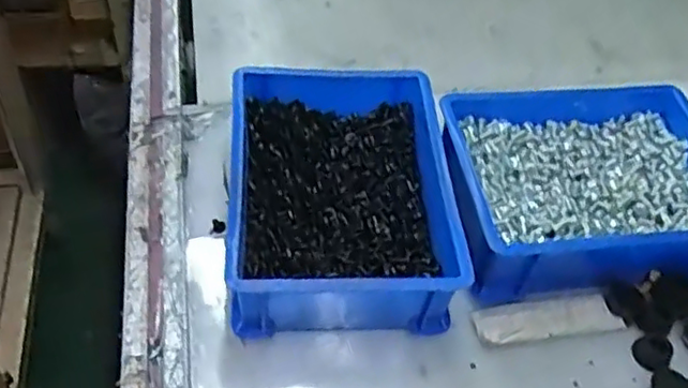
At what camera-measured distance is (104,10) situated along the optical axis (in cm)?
120.5

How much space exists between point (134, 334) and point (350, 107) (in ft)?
0.757

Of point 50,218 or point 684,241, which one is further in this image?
point 50,218

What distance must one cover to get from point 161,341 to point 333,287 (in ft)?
0.384

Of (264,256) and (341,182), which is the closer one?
(264,256)

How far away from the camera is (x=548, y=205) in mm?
486

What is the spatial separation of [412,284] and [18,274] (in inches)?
36.36

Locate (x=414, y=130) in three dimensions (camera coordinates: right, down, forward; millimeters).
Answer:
(53, -48, 525)

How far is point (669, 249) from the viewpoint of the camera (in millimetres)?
453

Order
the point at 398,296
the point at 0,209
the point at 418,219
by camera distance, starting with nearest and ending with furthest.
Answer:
the point at 398,296
the point at 418,219
the point at 0,209

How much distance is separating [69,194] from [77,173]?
0.046 m

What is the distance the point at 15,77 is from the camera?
1.081 metres

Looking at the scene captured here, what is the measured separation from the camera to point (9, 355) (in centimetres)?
107.2

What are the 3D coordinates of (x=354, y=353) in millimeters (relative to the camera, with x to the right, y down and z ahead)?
(6, 101, 442)

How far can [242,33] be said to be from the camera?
65.7cm

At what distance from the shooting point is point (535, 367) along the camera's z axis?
44.6 centimetres

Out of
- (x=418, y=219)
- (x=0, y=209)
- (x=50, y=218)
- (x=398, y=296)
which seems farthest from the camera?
(x=50, y=218)

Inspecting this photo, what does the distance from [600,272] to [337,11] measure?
13.94 inches

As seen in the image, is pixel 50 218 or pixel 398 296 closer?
pixel 398 296

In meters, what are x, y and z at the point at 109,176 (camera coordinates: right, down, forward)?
(-0.457, -0.035, 1.361)

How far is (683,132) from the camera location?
0.536 metres

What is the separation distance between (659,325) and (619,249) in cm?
7.1

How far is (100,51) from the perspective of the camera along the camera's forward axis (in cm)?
126.8
